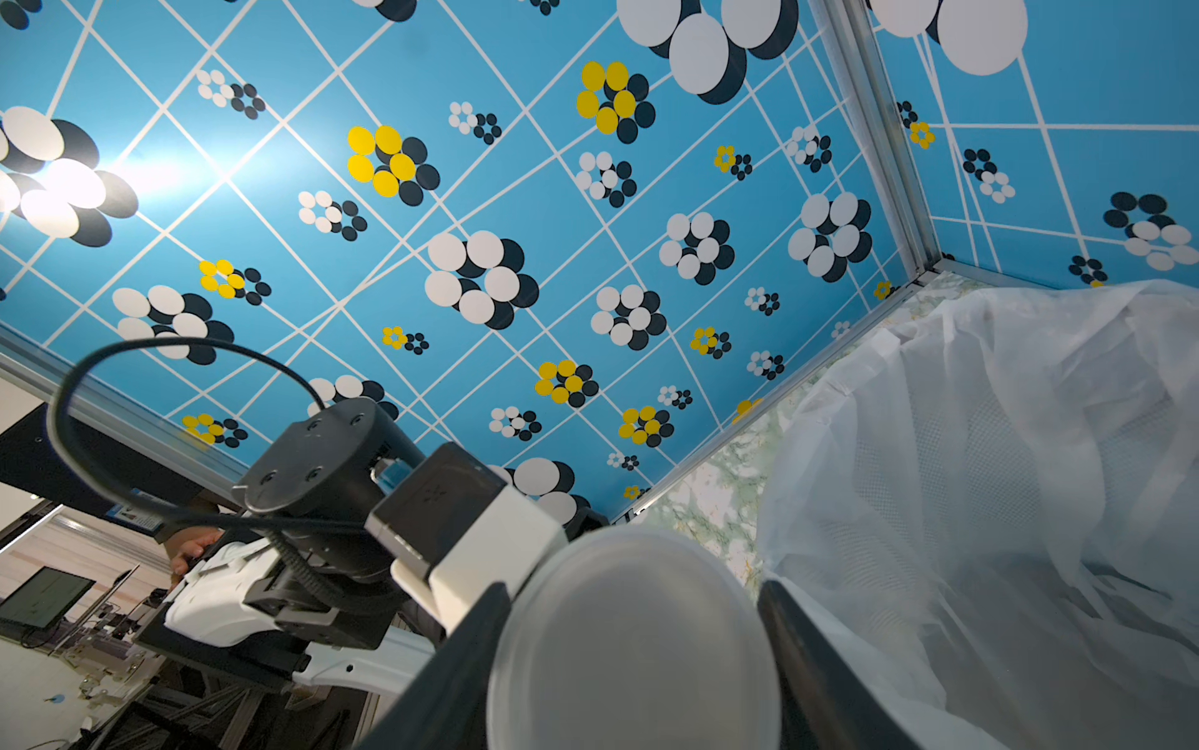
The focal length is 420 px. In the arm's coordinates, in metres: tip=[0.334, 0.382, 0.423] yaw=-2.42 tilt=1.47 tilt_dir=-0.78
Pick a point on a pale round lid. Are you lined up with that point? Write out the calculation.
Pale round lid: at (632, 649)
Going straight down, the gripper lands at: (625, 605)
Gap right in the image ~ 0.007 m
Gap up in the image ~ -0.013 m
Image right, in the arm's axes = (cos(yaw), sin(yaw)) = (cos(-2.42), sin(-2.42)) = (-0.751, -0.661)
Image up, in the arm's axes = (-sin(yaw), cos(yaw)) = (0.661, -0.751)
Move = gap right * image right + gap up * image up = 0.007 * (-0.751, -0.661) + (-0.013) * (0.661, -0.751) = (-0.014, 0.005) m
Target = tip + move = (0.334, 0.382) + (-0.014, 0.005) = (0.320, 0.387) m
Length of the move = sqrt((-0.014)**2 + 0.005**2) = 0.015 m
Lined up (within 0.02 m)? 0.015 < 0.02, so yes
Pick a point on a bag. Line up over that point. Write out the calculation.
Bag: at (973, 455)
Going straight down, the gripper lands at: (625, 605)
Gap right in the image ~ 0.138 m
Gap up in the image ~ 0.163 m
Image right, in the arm's axes = (cos(yaw), sin(yaw)) = (cos(-2.42), sin(-2.42)) = (-0.751, -0.661)
Image up, in the arm's axes = (-sin(yaw), cos(yaw)) = (0.661, -0.751)
Move = gap right * image right + gap up * image up = 0.138 * (-0.751, -0.661) + 0.163 * (0.661, -0.751) = (0.004, -0.214) m
Target = tip + move = (0.334, 0.382) + (0.004, -0.214) = (0.338, 0.168) m
Length of the move = sqrt(0.004**2 + (-0.214)**2) = 0.214 m
Lined up already (within 0.02 m)? 0.214 >= 0.02, so no
